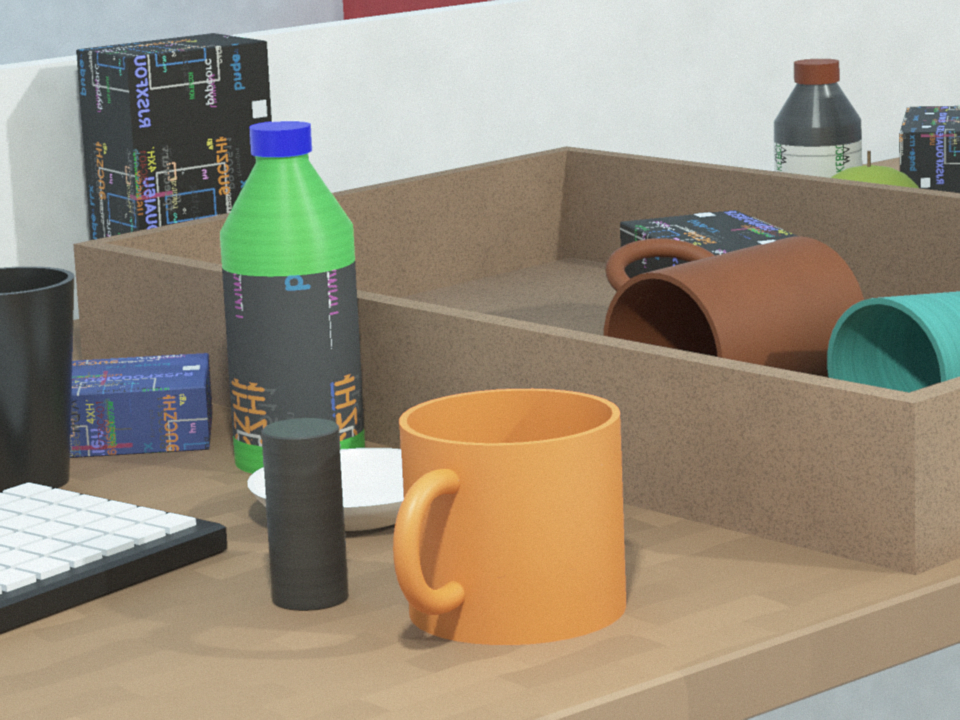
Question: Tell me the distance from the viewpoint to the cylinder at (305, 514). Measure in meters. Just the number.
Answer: 1.145

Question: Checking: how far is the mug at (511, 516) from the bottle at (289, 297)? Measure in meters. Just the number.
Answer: 0.282

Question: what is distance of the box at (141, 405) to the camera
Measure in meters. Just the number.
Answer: 1.404

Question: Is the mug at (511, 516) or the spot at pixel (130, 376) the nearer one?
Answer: mug at (511, 516)

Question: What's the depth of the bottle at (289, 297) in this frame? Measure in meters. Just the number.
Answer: 1.336

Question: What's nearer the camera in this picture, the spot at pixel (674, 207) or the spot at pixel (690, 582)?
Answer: spot at pixel (690, 582)

